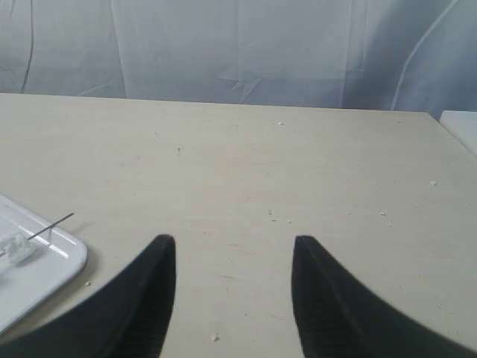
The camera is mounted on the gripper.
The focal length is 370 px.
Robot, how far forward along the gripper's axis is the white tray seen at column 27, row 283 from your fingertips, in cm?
I'd say 16.6 centimetres.

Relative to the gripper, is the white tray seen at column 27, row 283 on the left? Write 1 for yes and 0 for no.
1

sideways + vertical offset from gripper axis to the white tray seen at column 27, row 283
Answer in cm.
Move 18.0 centimetres to the left and 13.8 centimetres down.

